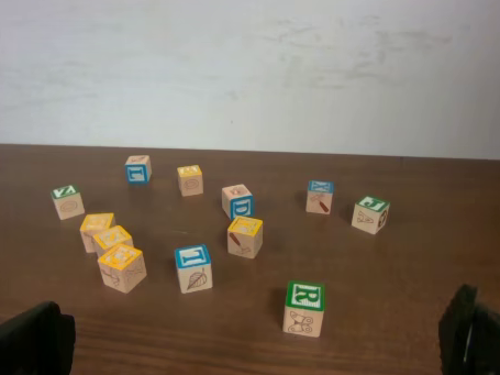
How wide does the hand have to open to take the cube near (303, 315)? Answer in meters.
0.029 m

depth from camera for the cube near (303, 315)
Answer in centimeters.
28.1 cm

